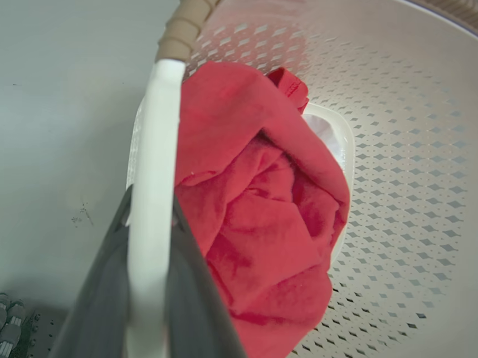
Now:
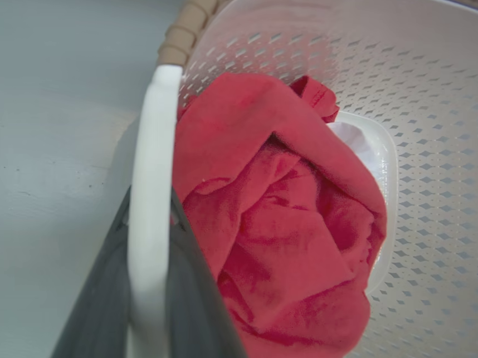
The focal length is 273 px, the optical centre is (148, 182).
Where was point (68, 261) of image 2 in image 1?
[57, 68]
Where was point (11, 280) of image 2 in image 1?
[19, 76]
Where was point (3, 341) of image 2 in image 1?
[13, 117]
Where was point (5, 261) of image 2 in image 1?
[15, 63]
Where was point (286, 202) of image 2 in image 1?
moved
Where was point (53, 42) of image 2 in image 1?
out of view
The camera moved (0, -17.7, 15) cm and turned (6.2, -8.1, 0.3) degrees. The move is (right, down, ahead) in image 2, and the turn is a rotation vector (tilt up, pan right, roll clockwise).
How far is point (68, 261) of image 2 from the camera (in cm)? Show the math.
In image 1: (57, 68)
Lens distortion: small
Without the rotation = (57, 68) rotated by (-6.2, 8.1, -0.3) degrees = (100, 105)
Parallax in y = 105 - 261 = -156 px
Pixels from centre = 105 - 182 = -77 px
Depth = (focal length * move down - pixels from centre * move ahead) / parallax = (273 * (-17.7) - (-77) * 15) / (-156) = (-4832.1 - (-1155)) / (-156) = -3677.1 / (-156) = 23.6 cm
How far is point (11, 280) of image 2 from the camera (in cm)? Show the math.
In image 1: (19, 76)
Lens distortion: small
Without the rotation = (19, 76) rotated by (-6.2, 8.1, -0.3) degrees = (67, 114)
Parallax in y = 114 - 280 = -166 px
Pixels from centre = 114 - 182 = -68 px
Depth = (focal length * move down - pixels from centre * move ahead) / parallax = (273 * (-17.7) - (-68) * 15) / (-166) = (-4832.1 - (-1020)) / (-166) = -3812.1 / (-166) = 23.0 cm
